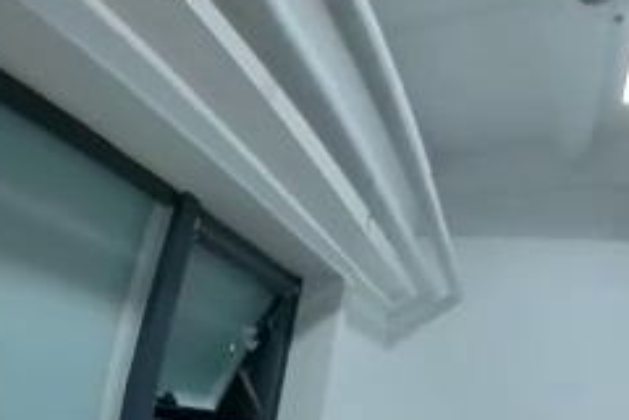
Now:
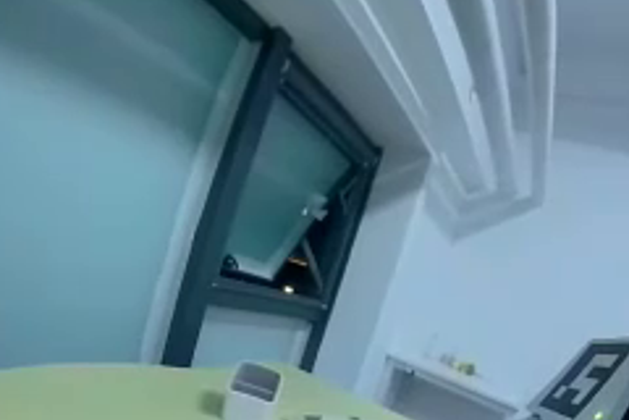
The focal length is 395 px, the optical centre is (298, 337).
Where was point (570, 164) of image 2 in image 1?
[483, 257]
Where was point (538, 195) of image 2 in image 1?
[456, 293]
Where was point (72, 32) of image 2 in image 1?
[0, 219]
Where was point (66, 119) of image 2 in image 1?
[0, 295]
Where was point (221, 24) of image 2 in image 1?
[135, 195]
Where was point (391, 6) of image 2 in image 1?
[282, 160]
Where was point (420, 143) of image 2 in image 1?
[331, 269]
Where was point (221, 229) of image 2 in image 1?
[150, 376]
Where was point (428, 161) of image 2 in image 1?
[343, 284]
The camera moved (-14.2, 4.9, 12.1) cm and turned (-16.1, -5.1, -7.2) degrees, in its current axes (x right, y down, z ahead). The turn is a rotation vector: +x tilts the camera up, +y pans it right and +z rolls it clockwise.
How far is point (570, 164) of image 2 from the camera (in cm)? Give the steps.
In image 1: (483, 257)
Lens distortion: too large to triangulate
Depth ≈ 224.5 cm
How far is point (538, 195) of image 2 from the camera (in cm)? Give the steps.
In image 1: (456, 293)
Lens distortion: too large to triangulate
Depth ≈ 223.4 cm
